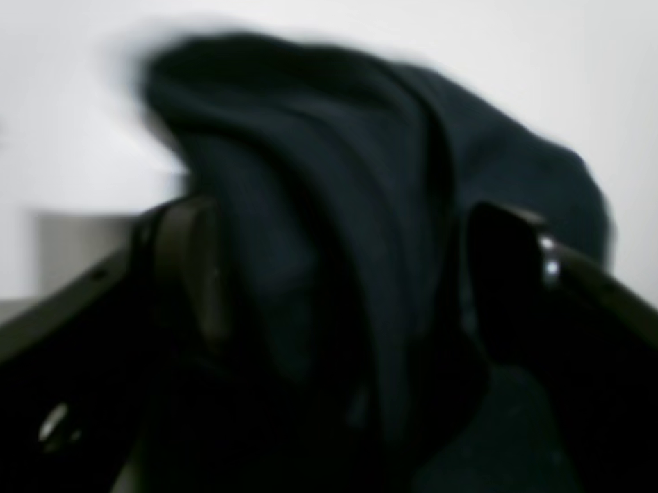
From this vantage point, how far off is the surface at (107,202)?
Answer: around 145 millimeters
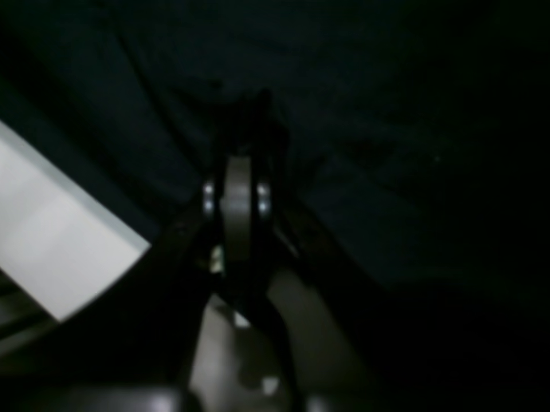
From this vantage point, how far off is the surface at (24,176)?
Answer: around 153 millimeters
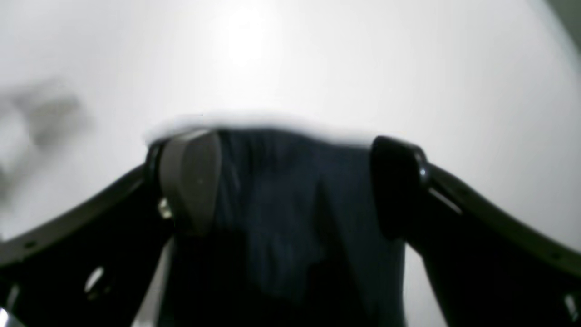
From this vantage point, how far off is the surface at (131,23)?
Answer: around 221 millimeters
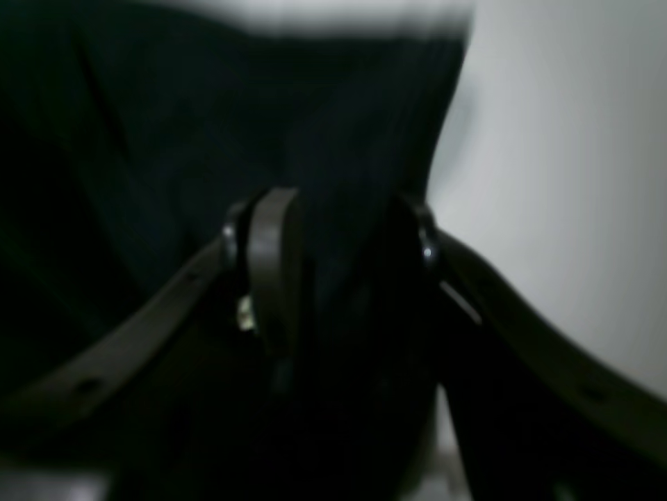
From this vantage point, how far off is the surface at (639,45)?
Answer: around 266 millimeters
